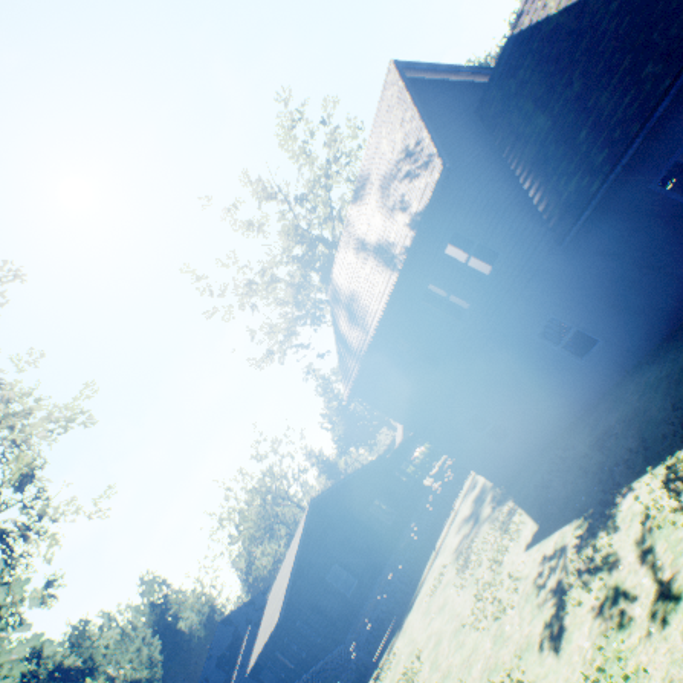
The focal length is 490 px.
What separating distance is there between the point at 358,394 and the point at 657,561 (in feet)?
45.8

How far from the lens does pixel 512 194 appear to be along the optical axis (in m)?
14.0

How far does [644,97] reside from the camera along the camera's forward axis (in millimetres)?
10599

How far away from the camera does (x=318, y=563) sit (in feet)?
90.3

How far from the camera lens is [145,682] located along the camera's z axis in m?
51.6

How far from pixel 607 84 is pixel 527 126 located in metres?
2.86

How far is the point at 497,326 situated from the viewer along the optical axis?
1545 centimetres

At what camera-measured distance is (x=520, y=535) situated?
14034 millimetres

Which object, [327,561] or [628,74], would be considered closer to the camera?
[628,74]

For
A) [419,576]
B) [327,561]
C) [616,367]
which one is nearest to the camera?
[616,367]

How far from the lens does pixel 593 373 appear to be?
1472 cm

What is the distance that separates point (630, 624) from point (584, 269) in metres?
8.55

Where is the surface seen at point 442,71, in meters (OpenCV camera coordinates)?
(3.55, -9.74, 18.22)

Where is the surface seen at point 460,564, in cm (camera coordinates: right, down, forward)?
(423, 807, 1786)

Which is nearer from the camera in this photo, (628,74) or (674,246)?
(628,74)

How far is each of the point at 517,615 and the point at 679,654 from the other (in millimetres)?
5359

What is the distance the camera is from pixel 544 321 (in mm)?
14541

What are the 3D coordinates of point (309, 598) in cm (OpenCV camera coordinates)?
(-183, 1396, 2619)

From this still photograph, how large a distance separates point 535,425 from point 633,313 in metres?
5.23

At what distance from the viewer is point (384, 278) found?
56.2 feet

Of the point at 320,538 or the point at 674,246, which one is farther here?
the point at 320,538

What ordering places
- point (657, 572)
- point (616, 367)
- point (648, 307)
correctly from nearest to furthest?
point (657, 572) → point (648, 307) → point (616, 367)

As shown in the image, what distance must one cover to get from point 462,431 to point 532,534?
5954 mm
